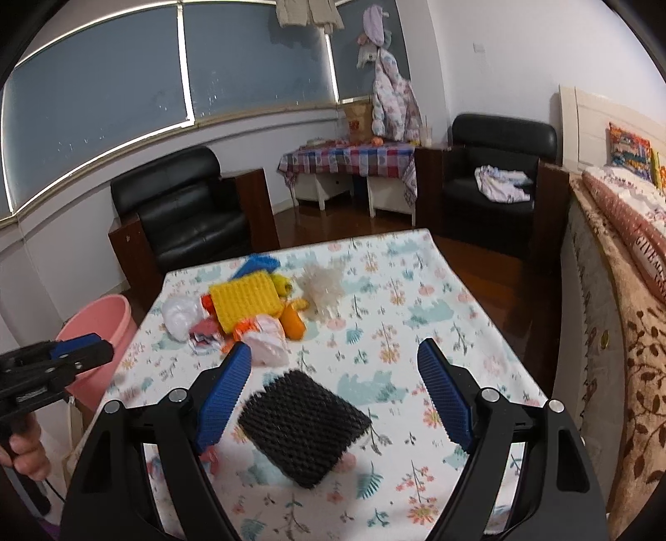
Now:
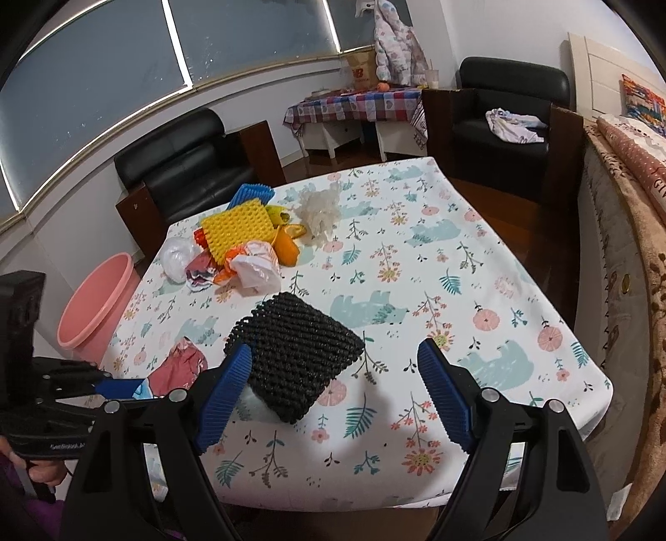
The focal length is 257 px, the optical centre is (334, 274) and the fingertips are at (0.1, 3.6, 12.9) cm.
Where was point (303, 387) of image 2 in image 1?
[318, 458]
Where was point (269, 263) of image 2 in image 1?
[279, 340]
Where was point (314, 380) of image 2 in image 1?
[330, 453]
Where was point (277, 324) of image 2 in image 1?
[291, 401]
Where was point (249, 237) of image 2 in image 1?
[257, 311]
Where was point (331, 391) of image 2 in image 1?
[342, 461]
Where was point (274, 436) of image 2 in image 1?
[291, 498]
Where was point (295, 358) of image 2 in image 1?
[310, 433]
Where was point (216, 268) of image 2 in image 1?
[223, 335]
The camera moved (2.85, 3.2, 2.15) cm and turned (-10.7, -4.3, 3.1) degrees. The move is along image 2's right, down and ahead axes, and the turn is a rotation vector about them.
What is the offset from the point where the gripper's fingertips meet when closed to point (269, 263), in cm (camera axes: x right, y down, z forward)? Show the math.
In image 1: (279, 340)
Lens distortion: small
Without the rotation = (279, 340) rotated by (10.7, 4.3, -3.1) degrees = (302, 292)
Shift in x = 302 - 269 = 33 px
Pixels from centre = 302 - 334 = -32 px
Depth = (focal length × move right - pixels from centre × move ahead) / shift = (257 × 2.85 - (-32) × 2.15) / 33 = (732.45 - (-68.8)) / 33 = 801.25 / 33 = 24.3 cm
Right of the camera ≈ -6.3 cm
Down from the camera ≈ -1.1 cm
Offset = (right, down, depth) - fingertips = (-6.3, -1.1, 24.3) - (0.1, 3.6, 12.9) = (-6.4, -4.7, 11.4) cm
If I closed now, would that point be between the fingertips? no
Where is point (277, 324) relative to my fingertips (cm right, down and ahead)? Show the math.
In image 1: (291, 401)
Lens distortion: large, but it mostly cancels out here
Without the rotation = (291, 401) rotated by (10.7, 4.3, -3.1) degrees = (318, 346)
Shift in x = 318 - 277 = 41 px
Pixels from centre = 318 - 334 = -16 px
Depth = (focal length × move right - pixels from centre × move ahead) / shift = (257 × 2.85 - (-16) × 2.15) / 41 = (732.45 - (-34.4)) / 41 = 766.85 / 41 = 18.7 cm
Right of the camera ≈ -4.3 cm
Down from the camera ≈ 3.7 cm
Offset = (right, down, depth) - fingertips = (-4.3, 3.7, 18.7) - (0.1, 3.6, 12.9) = (-4.4, 0.1, 5.8) cm
If I closed now, would that point be between the fingertips? no
